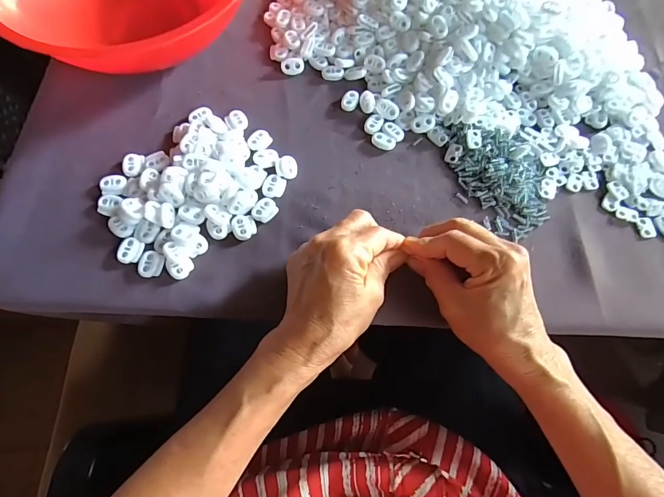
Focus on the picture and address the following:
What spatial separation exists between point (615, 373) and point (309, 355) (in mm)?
842

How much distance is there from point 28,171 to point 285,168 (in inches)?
9.18

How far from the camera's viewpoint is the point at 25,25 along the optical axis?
364 millimetres

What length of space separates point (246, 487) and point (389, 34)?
41.8 centimetres

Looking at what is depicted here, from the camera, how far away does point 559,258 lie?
1.083 ft

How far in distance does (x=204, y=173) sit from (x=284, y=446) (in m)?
0.247

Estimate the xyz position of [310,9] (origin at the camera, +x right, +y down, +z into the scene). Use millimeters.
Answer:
(-23, -250, 415)

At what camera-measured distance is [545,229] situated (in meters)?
0.337

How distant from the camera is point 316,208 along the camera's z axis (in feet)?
1.126

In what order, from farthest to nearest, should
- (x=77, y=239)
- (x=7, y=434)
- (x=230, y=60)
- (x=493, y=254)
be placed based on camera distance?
1. (x=7, y=434)
2. (x=230, y=60)
3. (x=77, y=239)
4. (x=493, y=254)

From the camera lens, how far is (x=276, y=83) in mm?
400

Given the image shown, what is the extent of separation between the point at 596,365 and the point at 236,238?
2.753 ft

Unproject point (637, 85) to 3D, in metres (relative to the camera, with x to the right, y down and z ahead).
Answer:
(0.297, -0.159, 0.386)

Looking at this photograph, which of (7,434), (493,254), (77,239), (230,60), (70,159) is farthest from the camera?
(7,434)

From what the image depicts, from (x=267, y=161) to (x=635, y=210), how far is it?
0.323 m

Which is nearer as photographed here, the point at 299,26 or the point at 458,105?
the point at 458,105

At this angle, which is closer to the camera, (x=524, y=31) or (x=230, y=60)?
(x=524, y=31)

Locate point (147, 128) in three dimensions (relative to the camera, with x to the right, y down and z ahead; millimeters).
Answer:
(-174, -113, 373)

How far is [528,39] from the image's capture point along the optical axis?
368mm

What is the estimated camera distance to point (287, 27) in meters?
0.414

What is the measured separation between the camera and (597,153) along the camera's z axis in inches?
14.29

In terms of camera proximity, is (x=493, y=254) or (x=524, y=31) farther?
(x=524, y=31)

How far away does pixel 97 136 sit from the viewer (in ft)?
1.238
